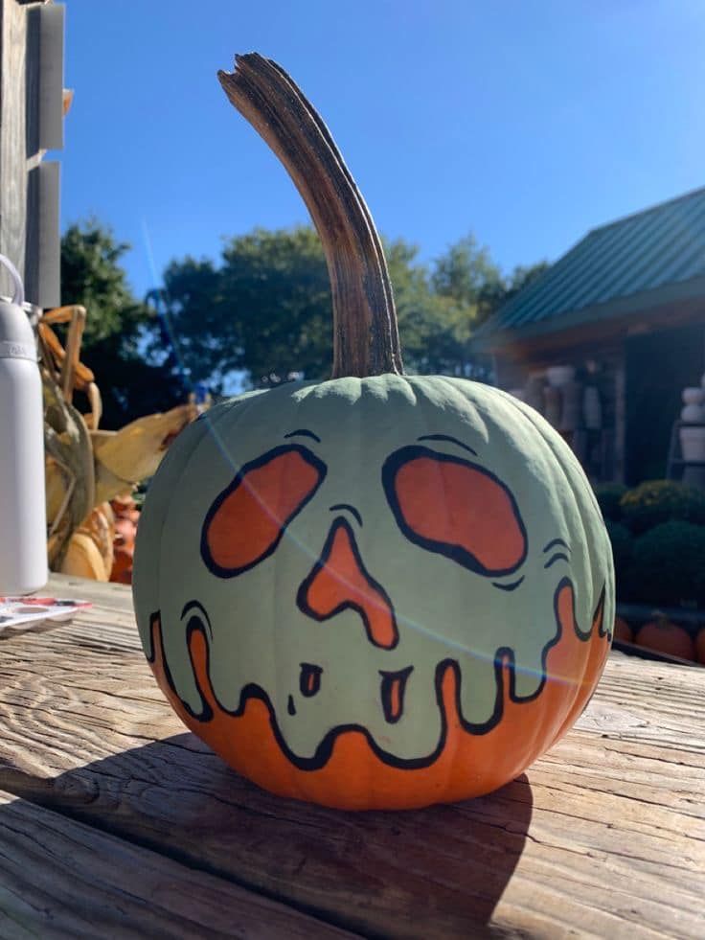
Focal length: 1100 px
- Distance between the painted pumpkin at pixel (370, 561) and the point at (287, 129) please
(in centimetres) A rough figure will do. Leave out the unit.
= 26
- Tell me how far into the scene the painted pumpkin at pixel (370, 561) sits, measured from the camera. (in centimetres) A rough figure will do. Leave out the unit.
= 50
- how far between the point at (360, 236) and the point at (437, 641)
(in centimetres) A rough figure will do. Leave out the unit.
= 23
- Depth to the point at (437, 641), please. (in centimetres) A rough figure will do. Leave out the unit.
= 50
